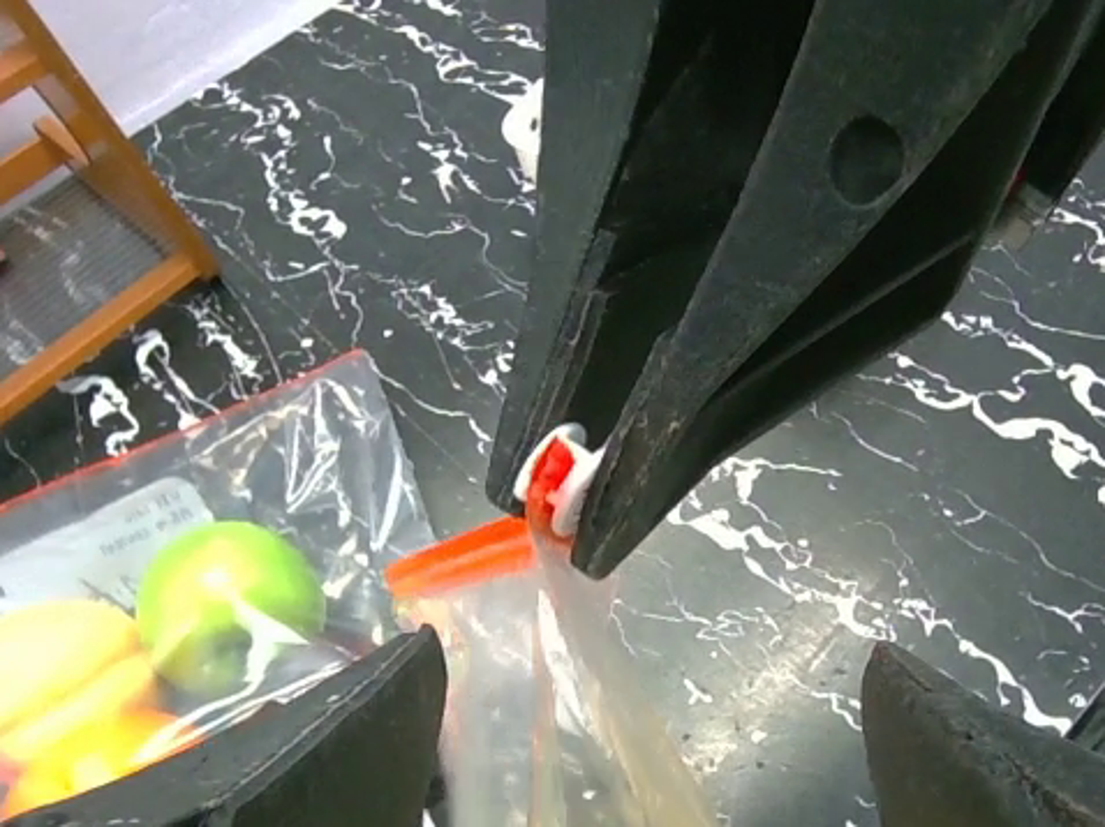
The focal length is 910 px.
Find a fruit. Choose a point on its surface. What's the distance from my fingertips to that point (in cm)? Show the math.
Where the fingertips would meet: at (647, 653), depth: about 14.9 cm
Fruit: at (225, 587), depth: about 37.7 cm
Ahead = object depth - fingertip depth = 37.7 - 14.9 = 22.8 cm
Right of the fingertips: about -17.9 cm
Down from the fingertips: about 0.2 cm
Distance = sqrt(ahead^2 + right^2 + down^2) = sqrt(22.8^2 + (-17.9)^2 + 0.2^2) = 29.0 cm
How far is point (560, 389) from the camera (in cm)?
13.1
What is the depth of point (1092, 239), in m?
0.513
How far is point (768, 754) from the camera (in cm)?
39.9
